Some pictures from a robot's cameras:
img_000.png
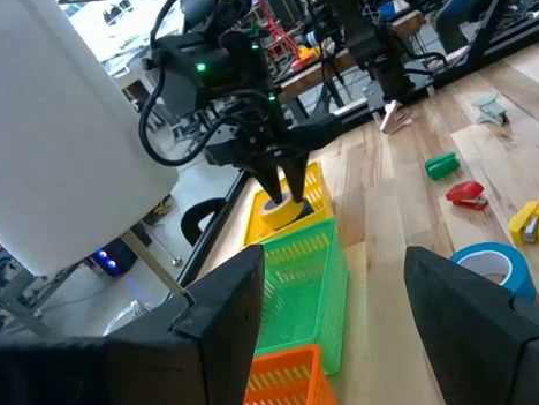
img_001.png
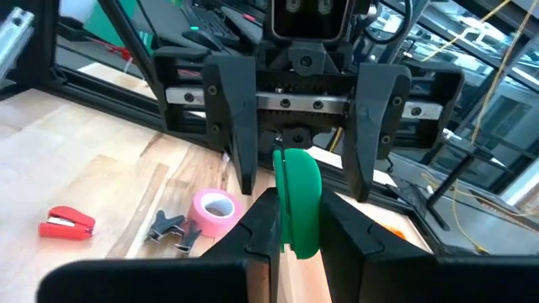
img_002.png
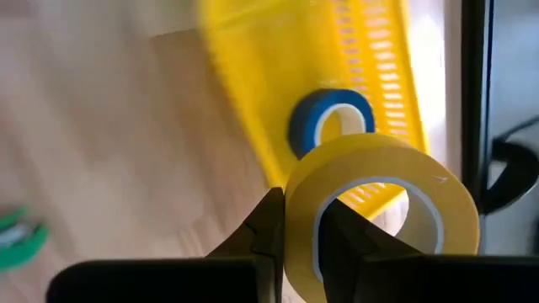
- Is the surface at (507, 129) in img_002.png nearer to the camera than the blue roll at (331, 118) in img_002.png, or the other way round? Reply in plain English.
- Between the blue roll at (331, 118) in img_002.png and the surface at (507, 129) in img_002.png, the one closer to the camera is the blue roll at (331, 118) in img_002.png.
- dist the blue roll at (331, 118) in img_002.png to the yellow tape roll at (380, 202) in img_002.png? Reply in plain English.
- The distance from the blue roll at (331, 118) in img_002.png to the yellow tape roll at (380, 202) in img_002.png is 3 in.
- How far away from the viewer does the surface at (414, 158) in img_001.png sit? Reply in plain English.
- Along the camera's viewing axis, the surface at (414, 158) in img_001.png is 163 in out.
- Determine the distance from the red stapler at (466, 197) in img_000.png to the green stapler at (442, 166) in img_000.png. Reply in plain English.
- The green stapler at (442, 166) in img_000.png lies at a distance from the red stapler at (466, 197) in img_000.png of about 3 in.
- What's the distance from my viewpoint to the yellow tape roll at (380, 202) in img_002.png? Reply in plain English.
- The camera is separated from the yellow tape roll at (380, 202) in img_002.png by 7 in.
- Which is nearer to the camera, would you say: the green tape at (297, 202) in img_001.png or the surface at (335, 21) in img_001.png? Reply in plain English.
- Of the green tape at (297, 202) in img_001.png and the surface at (335, 21) in img_001.png, the lower depth value goes to the green tape at (297, 202) in img_001.png.
